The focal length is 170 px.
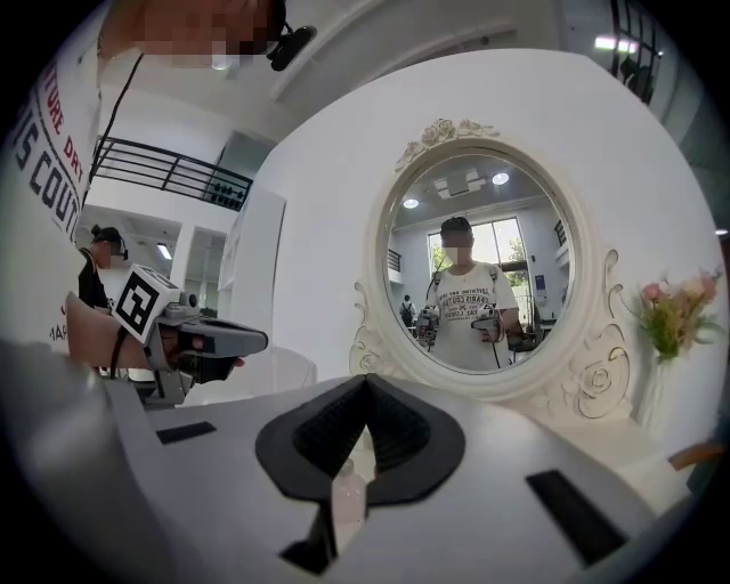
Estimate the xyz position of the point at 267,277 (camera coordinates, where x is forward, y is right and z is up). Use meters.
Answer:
(1.027, -0.641, 0.083)

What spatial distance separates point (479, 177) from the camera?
13.81 inches

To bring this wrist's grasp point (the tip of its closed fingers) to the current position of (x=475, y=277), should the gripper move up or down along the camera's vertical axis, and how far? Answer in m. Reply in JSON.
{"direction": "up", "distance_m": 0.082}

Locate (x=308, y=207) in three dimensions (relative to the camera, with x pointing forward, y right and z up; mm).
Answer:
(864, -317, 457)

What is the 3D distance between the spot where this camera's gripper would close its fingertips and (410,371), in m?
0.315

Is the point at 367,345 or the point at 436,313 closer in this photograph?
the point at 436,313

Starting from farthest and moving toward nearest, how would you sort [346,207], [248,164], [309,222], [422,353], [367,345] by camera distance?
[248,164]
[309,222]
[346,207]
[367,345]
[422,353]

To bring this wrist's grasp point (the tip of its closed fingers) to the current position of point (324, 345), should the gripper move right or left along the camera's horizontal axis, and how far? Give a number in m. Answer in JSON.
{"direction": "left", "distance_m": 0.154}

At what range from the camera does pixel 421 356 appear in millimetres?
379

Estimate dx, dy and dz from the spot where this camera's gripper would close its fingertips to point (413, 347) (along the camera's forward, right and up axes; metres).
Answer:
(0.290, 0.120, -0.084)

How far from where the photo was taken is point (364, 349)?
0.473m

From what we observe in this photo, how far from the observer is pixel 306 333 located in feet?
2.383

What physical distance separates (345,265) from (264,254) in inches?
28.94

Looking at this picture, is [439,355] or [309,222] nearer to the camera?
[439,355]

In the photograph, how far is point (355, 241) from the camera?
577 millimetres

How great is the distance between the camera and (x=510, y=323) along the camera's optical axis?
29.1 cm

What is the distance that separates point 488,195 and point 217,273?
4.615 metres

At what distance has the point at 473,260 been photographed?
35.7 centimetres

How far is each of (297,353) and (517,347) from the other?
82.8cm

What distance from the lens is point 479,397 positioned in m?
0.270

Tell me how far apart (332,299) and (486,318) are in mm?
487

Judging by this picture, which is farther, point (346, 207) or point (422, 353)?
point (346, 207)

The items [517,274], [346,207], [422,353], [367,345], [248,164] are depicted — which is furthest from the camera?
[248,164]

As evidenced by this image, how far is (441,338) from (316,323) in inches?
19.27

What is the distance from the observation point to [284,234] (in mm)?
1040

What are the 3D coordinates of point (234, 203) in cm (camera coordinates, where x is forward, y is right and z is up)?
(284.2, -274.1, 180.8)

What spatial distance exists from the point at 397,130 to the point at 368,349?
770 millimetres
